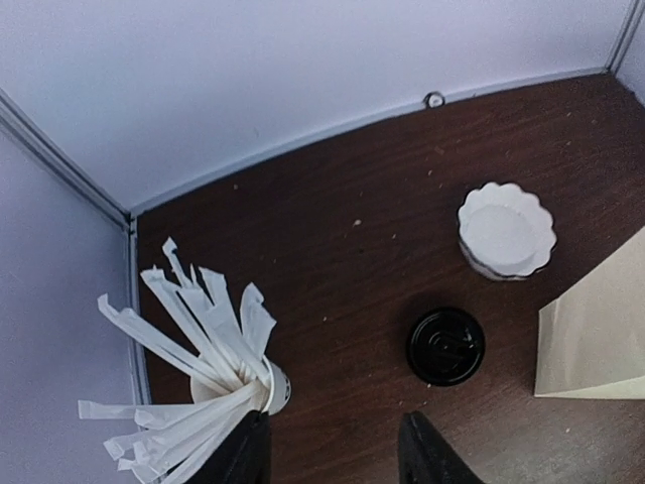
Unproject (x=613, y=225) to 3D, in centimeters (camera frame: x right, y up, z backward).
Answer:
(44.0, 4.2, -40.3)

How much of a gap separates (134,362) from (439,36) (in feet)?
2.377

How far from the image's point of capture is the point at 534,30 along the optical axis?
1.550ft

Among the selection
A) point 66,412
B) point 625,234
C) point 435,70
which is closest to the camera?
point 66,412

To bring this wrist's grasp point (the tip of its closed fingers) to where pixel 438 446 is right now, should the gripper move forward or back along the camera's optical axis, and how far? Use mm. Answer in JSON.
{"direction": "back", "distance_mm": 23}

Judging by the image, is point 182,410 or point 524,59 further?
point 524,59

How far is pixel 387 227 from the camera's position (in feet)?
1.515

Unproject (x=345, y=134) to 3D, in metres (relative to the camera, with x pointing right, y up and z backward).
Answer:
(0.023, 0.198, -0.549)

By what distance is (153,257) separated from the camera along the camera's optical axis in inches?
19.91

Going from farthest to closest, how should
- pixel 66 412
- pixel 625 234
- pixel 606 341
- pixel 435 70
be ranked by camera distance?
pixel 435 70, pixel 625 234, pixel 66 412, pixel 606 341

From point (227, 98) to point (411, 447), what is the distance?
51.2 cm

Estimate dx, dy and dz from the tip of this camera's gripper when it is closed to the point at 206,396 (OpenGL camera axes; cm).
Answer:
(-12.5, -9.0, -20.7)

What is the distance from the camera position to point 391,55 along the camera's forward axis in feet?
1.572

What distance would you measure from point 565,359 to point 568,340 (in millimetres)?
20

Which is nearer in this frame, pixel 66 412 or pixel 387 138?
pixel 66 412

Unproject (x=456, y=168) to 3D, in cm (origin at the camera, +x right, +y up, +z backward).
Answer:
(19.1, 12.8, -48.6)

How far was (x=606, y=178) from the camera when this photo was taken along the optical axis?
0.437 meters

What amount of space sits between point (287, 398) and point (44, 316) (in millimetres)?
337

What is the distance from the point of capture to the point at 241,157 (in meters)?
0.567

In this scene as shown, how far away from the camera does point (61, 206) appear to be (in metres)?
0.418

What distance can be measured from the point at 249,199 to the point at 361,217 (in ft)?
0.594

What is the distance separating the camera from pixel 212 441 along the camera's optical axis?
0.228 metres

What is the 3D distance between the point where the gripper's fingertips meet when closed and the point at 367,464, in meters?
0.312

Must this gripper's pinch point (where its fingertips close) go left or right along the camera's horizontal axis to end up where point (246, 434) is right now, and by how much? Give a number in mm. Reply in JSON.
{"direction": "left", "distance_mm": 23}

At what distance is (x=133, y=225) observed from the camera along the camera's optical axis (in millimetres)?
557

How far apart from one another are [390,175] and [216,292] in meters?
0.351

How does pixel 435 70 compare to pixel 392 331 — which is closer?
pixel 392 331
